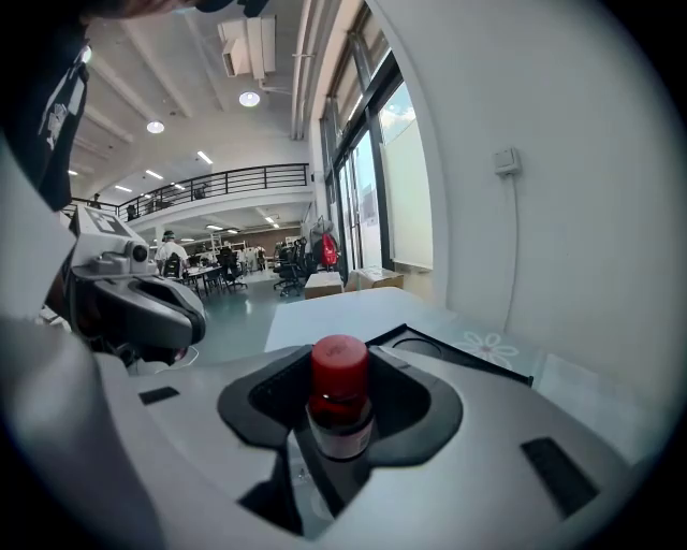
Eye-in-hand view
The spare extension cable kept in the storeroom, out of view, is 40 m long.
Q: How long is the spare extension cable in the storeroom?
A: The spare extension cable is 40 m long.
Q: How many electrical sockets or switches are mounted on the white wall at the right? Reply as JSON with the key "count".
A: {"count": 1}
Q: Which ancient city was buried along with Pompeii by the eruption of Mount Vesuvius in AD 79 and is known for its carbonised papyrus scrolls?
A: The city was Herculaneum.
Q: Need depth of the point at (317,268) from the camera. Measure in feet. Digits only.
A: 11.1
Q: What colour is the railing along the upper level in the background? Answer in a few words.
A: Black or very dark
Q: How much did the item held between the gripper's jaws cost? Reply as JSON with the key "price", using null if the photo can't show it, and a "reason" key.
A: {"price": null, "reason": "The photo doesn't show what the item cost."}
